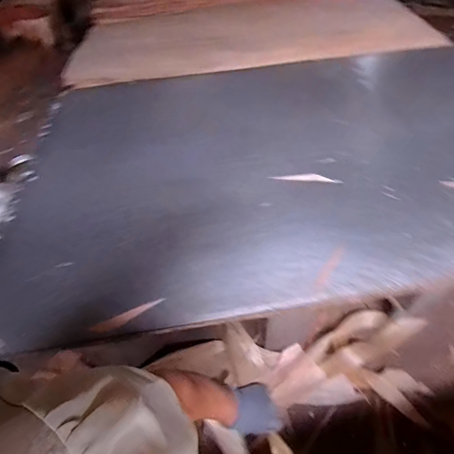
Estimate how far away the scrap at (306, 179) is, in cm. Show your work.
Endpoints: (269, 177), (341, 181)
Real size: about 22.0 cm
Size in pixels = sqrt((341 - 269)^2 + (181 - 177)^2) = 72 px
Focal length: about 320 px
Depth = focal length * real size / size in pixels = 320 * 22.0 / 72 = 97.8 cm
